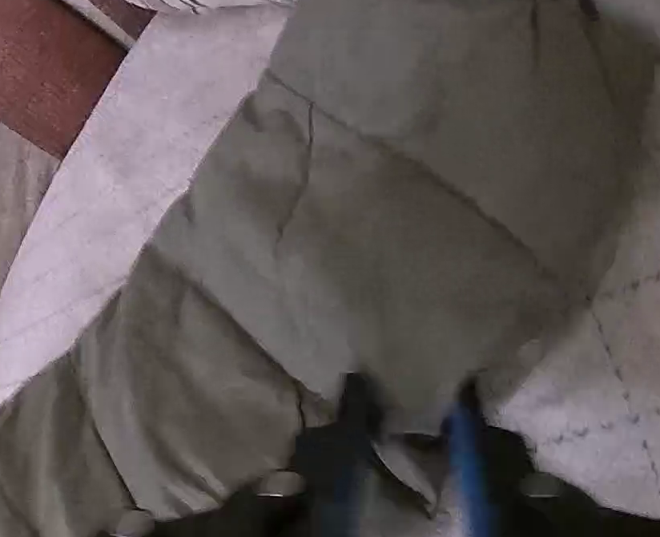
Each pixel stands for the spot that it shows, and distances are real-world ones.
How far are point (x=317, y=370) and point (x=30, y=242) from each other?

around 303 mm

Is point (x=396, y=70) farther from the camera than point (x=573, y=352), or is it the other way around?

point (x=396, y=70)

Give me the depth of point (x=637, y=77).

around 114 mm

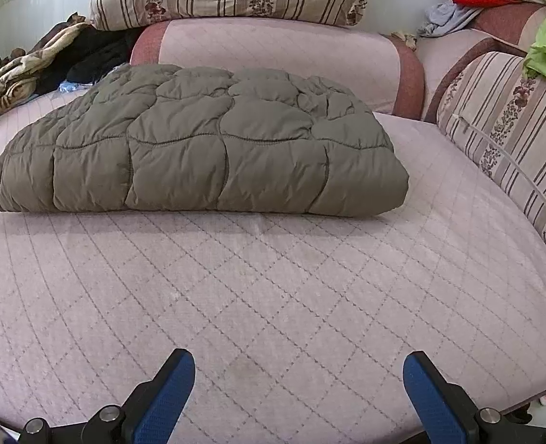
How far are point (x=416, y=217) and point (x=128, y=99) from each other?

around 384 mm

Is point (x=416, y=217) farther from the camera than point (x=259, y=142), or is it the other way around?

point (x=416, y=217)

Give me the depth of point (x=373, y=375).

around 195 mm

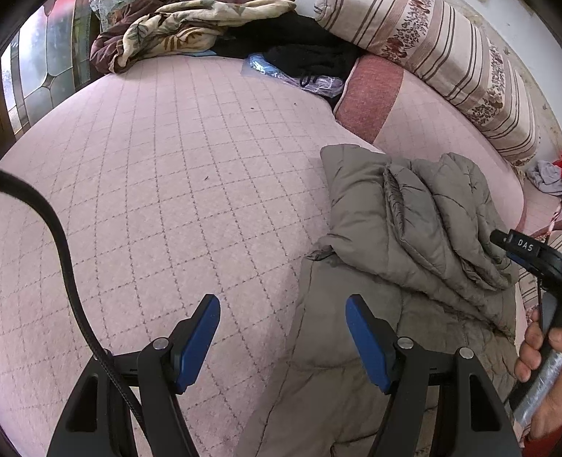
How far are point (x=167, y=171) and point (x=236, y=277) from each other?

around 139 mm

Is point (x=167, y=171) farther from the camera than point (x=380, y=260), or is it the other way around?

point (x=167, y=171)

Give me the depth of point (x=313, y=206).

around 261 mm

